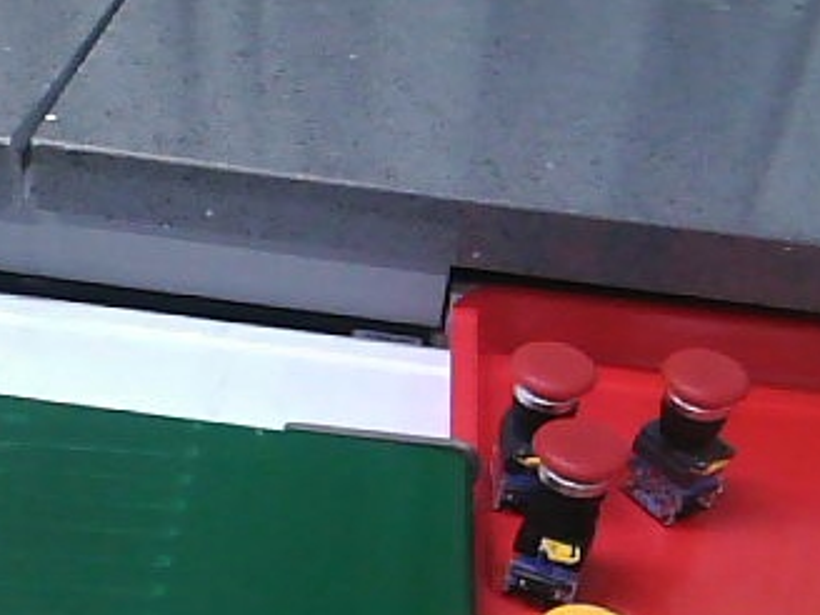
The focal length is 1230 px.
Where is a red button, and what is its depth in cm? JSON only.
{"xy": [548, 368], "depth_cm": 53.1}
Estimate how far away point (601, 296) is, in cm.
64.8
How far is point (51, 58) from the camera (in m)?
0.692
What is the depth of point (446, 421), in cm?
62.5
